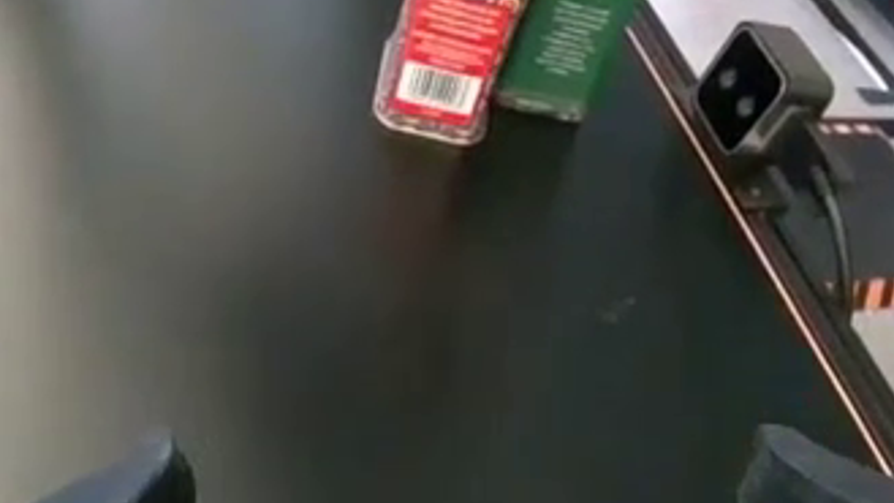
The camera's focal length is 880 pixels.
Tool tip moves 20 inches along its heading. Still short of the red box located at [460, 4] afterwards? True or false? False.
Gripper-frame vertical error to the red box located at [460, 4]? 2.2 inches up.
